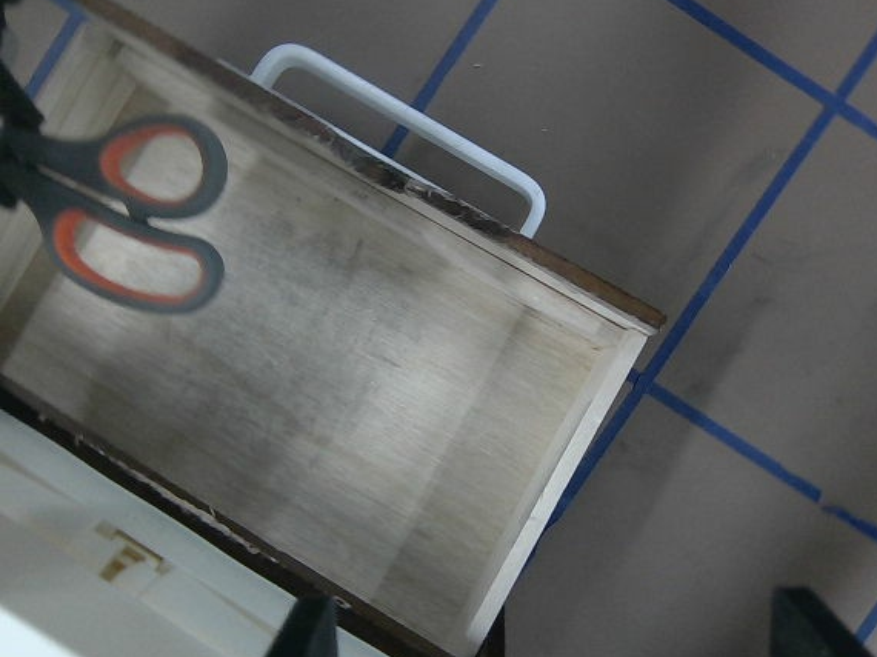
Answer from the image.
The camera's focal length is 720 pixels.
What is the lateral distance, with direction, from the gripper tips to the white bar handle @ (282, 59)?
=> 0.123 m to the left
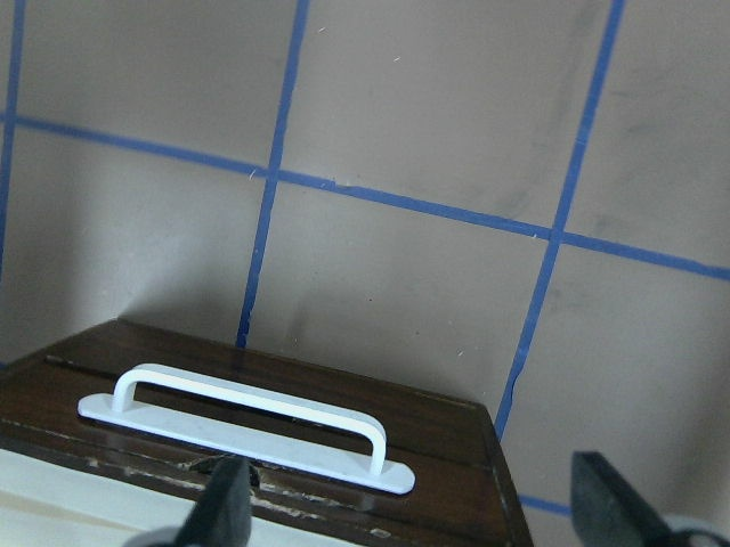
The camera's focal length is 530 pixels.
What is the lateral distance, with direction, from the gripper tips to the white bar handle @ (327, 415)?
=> 0.036 m to the left
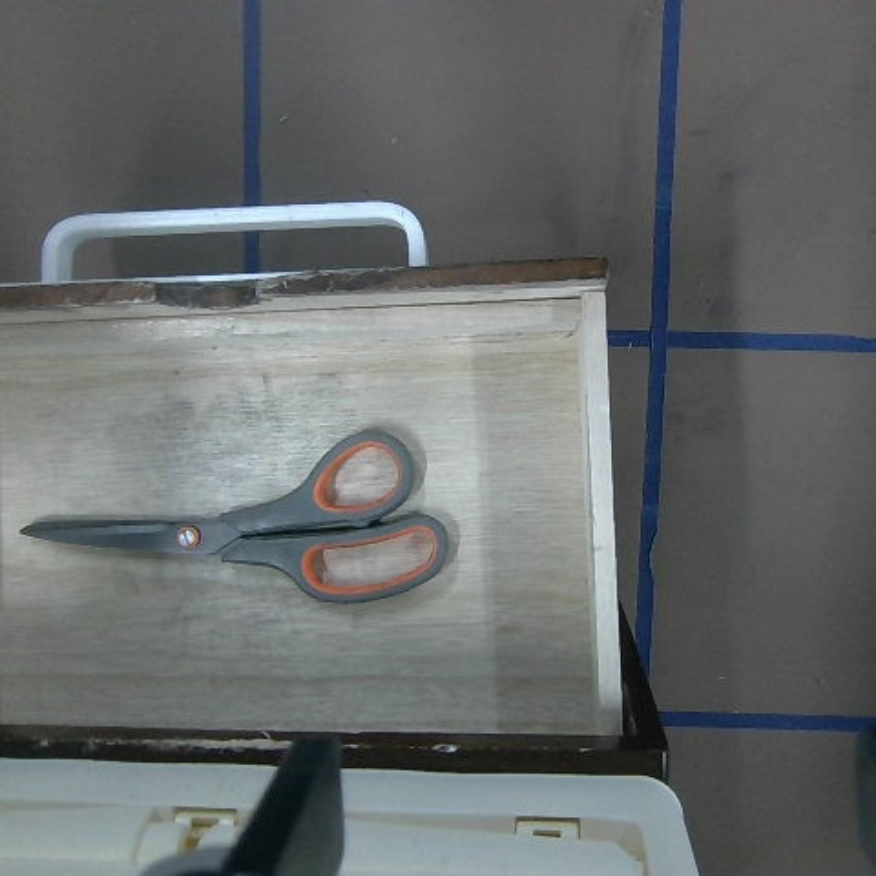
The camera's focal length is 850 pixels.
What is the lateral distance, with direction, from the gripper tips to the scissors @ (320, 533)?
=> 0.111 m to the left
